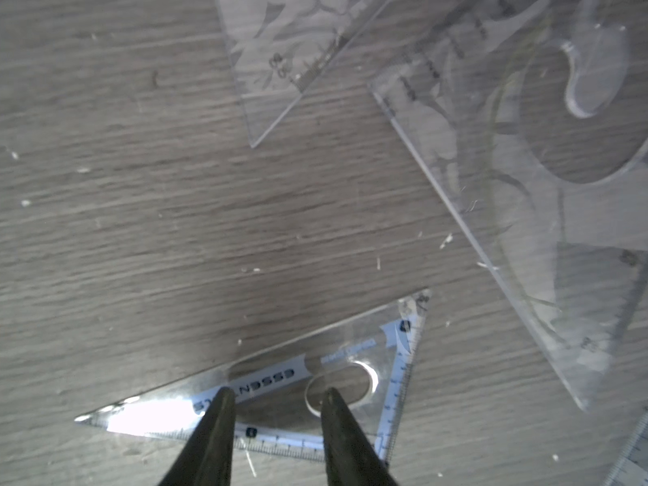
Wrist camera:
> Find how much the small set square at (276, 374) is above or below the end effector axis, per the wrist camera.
4 mm up
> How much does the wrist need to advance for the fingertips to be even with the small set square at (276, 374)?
7 mm
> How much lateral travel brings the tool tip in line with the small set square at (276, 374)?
4 mm to the left
